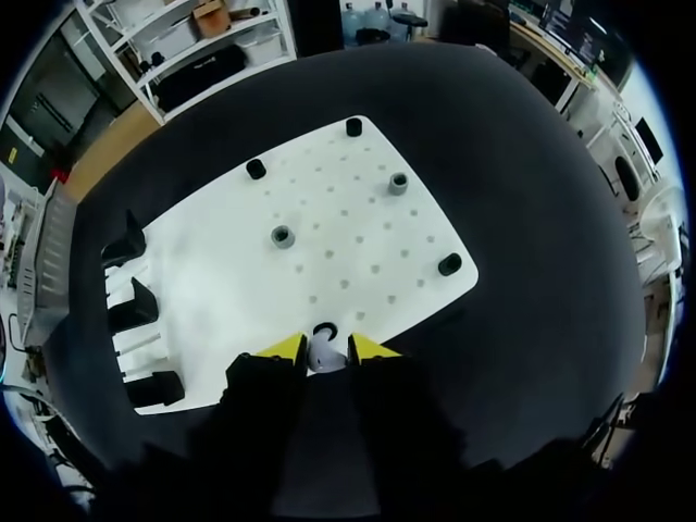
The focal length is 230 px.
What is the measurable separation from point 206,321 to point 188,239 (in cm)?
6.3

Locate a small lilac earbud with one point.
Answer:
[323, 355]

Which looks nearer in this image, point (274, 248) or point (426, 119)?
point (274, 248)

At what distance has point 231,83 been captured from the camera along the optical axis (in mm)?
1262

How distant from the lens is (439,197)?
0.491 ft

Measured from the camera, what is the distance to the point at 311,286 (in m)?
0.132

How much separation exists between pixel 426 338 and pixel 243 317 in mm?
112

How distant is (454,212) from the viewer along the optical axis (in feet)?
0.477

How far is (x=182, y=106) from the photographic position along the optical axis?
47.63 inches

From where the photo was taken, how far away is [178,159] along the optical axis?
18.7 cm

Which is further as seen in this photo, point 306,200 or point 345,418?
point 306,200

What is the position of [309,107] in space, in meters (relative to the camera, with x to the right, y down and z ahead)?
(-0.024, -0.140, 0.188)

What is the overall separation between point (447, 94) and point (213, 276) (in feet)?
0.936

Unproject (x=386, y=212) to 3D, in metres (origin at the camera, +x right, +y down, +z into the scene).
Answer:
(0.033, -0.026, 0.142)

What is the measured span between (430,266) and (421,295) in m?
0.018

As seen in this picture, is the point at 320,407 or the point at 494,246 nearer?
the point at 320,407

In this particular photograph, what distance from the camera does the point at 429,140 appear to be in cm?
16.6

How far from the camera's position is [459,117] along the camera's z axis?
0.570ft
